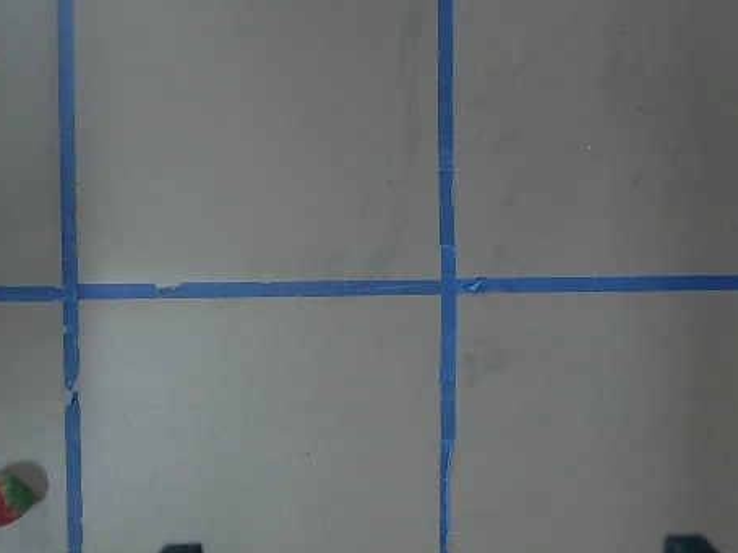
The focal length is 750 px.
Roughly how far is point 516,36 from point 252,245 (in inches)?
8.62

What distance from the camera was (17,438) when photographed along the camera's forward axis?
48.4 cm

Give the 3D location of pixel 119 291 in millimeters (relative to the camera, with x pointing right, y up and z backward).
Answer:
(-161, -9, -485)

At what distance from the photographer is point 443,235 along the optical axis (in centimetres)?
49.3

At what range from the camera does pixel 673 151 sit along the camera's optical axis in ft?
1.629

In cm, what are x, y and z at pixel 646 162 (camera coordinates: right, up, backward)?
(18.3, 7.5, -49.6)

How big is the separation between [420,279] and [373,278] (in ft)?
0.101

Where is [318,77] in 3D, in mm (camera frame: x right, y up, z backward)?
(-32, 129, -487)

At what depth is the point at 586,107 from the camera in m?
0.494

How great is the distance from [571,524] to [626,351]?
122mm

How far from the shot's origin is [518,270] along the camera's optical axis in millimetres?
495

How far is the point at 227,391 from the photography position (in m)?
0.489

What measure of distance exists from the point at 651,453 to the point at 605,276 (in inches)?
4.84

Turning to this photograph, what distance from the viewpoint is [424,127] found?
1.608ft

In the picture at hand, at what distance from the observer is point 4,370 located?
48.3 cm

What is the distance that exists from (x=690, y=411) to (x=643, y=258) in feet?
0.353

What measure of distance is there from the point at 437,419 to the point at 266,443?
11.3 centimetres

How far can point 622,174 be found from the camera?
0.496 meters
